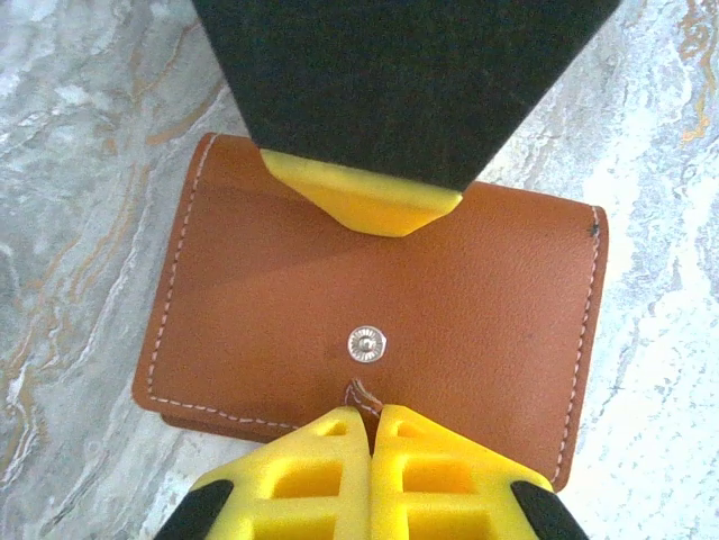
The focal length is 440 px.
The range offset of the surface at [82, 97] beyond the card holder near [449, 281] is 0.9 inches.
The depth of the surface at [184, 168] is 5.0 inches.
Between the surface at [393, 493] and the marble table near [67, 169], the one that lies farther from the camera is the marble table near [67, 169].
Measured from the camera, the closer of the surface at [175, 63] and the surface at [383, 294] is the surface at [383, 294].
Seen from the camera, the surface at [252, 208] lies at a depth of 4.3 inches.
